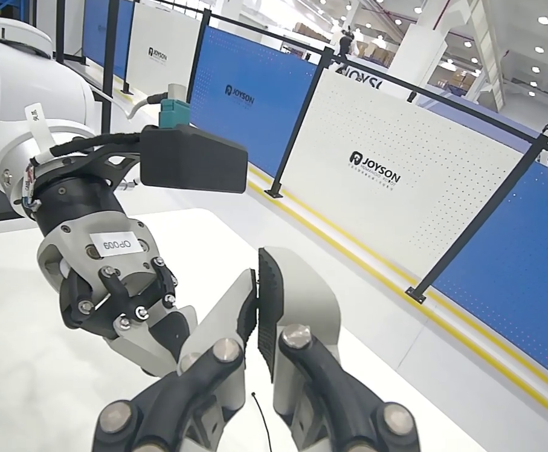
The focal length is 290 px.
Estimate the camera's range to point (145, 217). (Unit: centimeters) It's about 61.9 cm away.
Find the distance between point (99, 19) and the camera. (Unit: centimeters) Its depth is about 249.5 cm.
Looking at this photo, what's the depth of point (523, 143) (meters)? I'd estimate 1.485 m.
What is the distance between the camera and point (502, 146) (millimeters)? It's 1424 mm away.
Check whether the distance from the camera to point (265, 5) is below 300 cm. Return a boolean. false
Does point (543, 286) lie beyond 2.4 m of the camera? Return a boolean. false
